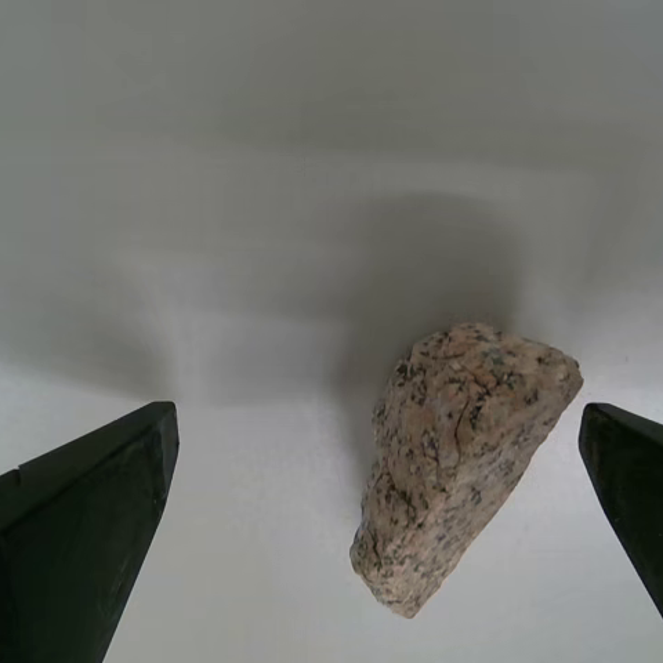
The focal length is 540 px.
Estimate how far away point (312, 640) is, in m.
0.142
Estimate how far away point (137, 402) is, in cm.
11.8
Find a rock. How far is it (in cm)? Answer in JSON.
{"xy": [471, 404], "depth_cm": 8.0}
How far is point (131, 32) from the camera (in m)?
0.094
